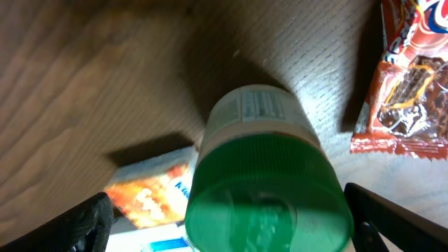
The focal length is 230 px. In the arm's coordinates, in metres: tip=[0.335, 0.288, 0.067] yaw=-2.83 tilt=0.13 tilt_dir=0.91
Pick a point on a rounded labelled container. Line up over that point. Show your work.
Rounded labelled container: pixel (268, 206)
Where the gripper would land: (221, 208)
Gap right in the picture ≈ 0.018 m
Gap up in the picture ≈ 0.012 m
Picture right, in the arm's axes = (cos(yaw), sin(yaw)) = (cos(-2.83), sin(-2.83)) = (-0.952, -0.307)
Picture up, in the arm's axes = (-sin(yaw), cos(yaw)) = (0.307, -0.952)
Move = gap right · picture right + gap up · picture up = 0.018 · (-0.952, -0.307) + 0.012 · (0.307, -0.952) = (-0.013, -0.017) m
Goal = tip + move = (0.335, 0.288) + (-0.013, -0.017) = (0.322, 0.271) m
Distance to move = √((-0.013)² + (-0.017)²) = 0.021 m
Lined up already (within 0.02 m)? 0.021 ≥ 0.02, so no
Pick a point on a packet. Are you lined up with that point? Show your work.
Packet: pixel (402, 124)
Where the gripper would land: (221, 208)
Gap right in the picture ≈ 0.096 m
Gap up in the picture ≈ 0.015 m
Picture right, in the arm's axes = (cos(yaw), sin(yaw)) = (cos(-2.83), sin(-2.83)) = (-0.952, -0.307)
Picture up, in the arm's axes = (-sin(yaw), cos(yaw)) = (0.307, -0.952)
Move = gap right · picture right + gap up · picture up = 0.096 · (-0.952, -0.307) + 0.015 · (0.307, -0.952) = (-0.087, -0.044) m
Goal = tip + move = (0.335, 0.288) + (-0.087, -0.044) = (0.248, 0.244) m
Distance to move = √((-0.087)² + (-0.044)²) = 0.097 m
Lined up (within 0.02 m)? 0.097 ≥ 0.02, so no
